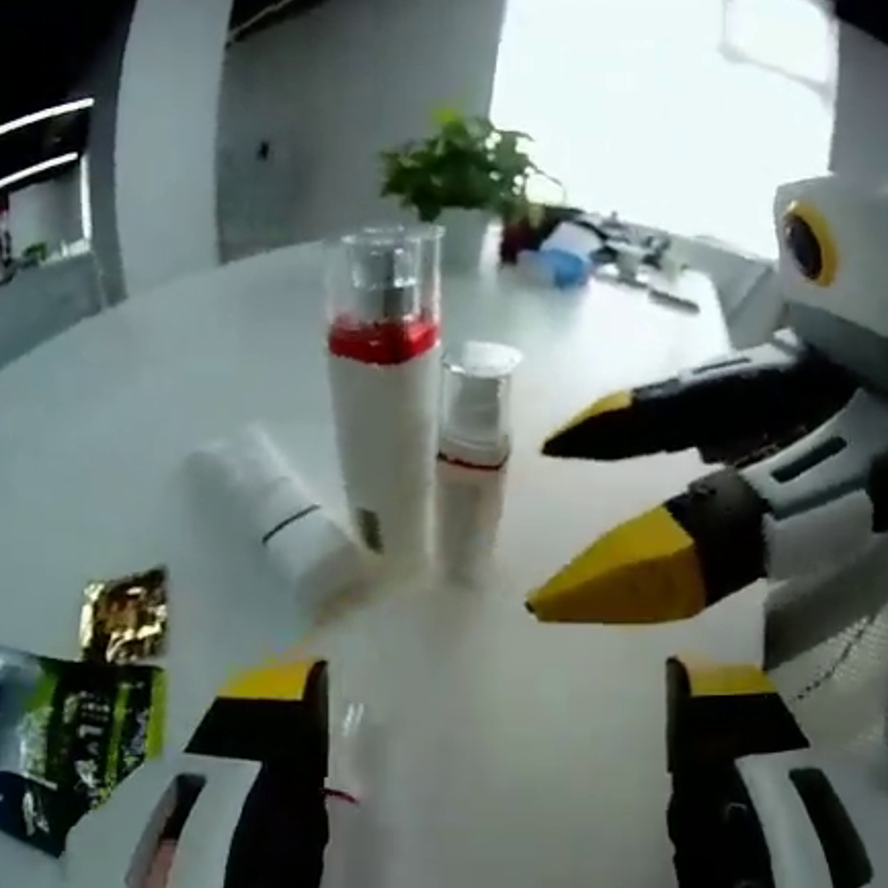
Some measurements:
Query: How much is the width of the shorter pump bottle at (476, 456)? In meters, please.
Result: The shorter pump bottle at (476, 456) has a width of 0.03 m.
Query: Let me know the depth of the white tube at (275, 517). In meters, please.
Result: Relative to the camera, the white tube at (275, 517) sits at a depth of 0.21 m.
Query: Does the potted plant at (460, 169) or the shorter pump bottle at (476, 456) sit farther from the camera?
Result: Ranking the potted plant at (460, 169) and the shorter pump bottle at (476, 456) by depth, the farther comes out as the potted plant.
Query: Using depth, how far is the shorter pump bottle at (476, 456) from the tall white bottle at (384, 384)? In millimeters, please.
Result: distance from the shorter pump bottle at (476, 456) to the tall white bottle at (384, 384) is roughly 45 mm
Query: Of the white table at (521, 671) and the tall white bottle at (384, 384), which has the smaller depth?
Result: Looking at the white table at (521, 671) and the tall white bottle at (384, 384), the camera sits closer to the tall white bottle.
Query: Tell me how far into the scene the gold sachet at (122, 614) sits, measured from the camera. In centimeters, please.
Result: The gold sachet at (122, 614) appears at a camera distance of 17 cm.
